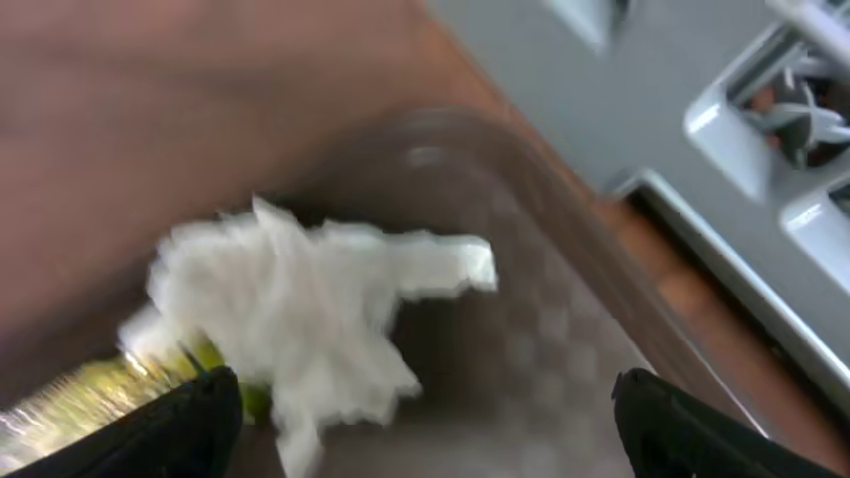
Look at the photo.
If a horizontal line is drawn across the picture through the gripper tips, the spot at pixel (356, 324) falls above it.
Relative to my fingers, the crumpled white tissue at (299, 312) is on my left.
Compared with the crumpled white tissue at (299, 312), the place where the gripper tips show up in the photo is lower.
